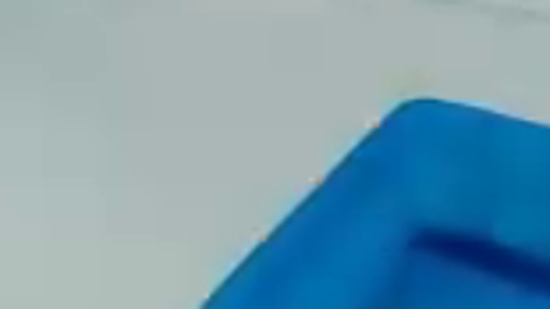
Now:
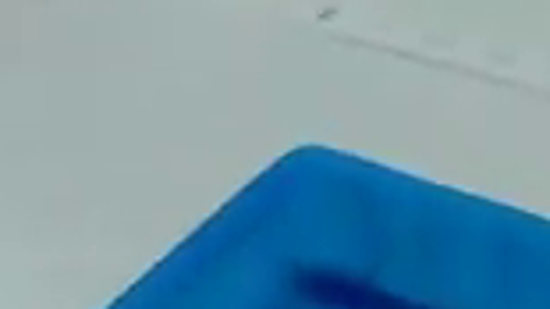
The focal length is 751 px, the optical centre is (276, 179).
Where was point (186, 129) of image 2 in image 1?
[279, 97]
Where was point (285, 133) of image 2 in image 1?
[384, 92]
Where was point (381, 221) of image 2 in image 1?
[499, 172]
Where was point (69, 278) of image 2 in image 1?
[175, 256]
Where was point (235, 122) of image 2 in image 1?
[329, 87]
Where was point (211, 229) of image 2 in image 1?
[328, 190]
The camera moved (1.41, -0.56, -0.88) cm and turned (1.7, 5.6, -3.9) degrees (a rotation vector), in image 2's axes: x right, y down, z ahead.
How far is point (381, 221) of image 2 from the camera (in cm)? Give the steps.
In image 1: (499, 172)
Lens distortion: too large to triangulate
Depth by eye ≈ 26.2 cm
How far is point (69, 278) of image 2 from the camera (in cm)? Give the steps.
In image 1: (175, 256)
Lens distortion: too large to triangulate
Depth by eye ≈ 29.8 cm
